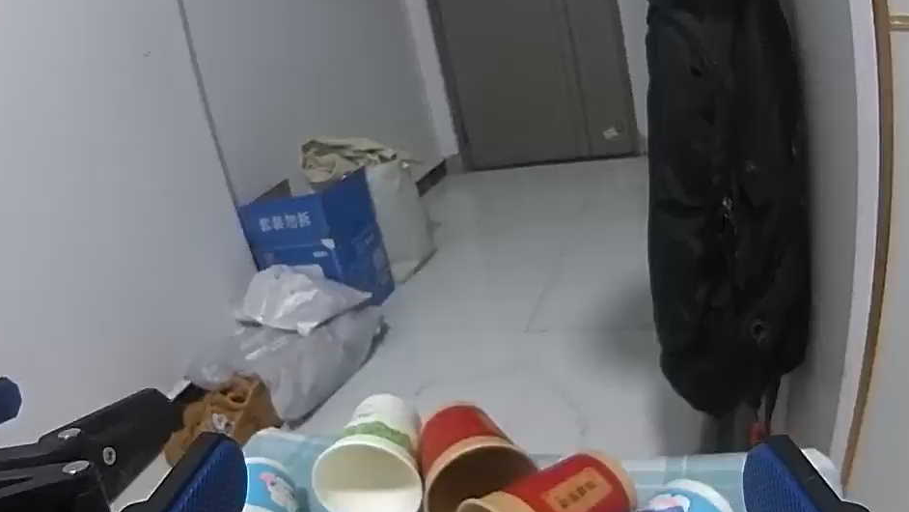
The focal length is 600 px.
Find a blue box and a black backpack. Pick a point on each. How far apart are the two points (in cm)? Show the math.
Blue box: at (329, 228), depth: about 141.4 cm
Black backpack: at (726, 110), depth: about 44.3 cm
Gap across the image: about 59.3 cm
Depth gap = 141.4 - 44.3 = 97.1 cm
Straight-line distance = sqrt(gap across the image^2 + depth gap^2) = sqrt(59.3^2 + 97.1^2) = 113.8 cm
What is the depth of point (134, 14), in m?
1.113
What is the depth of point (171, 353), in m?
1.223
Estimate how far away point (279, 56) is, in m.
1.643
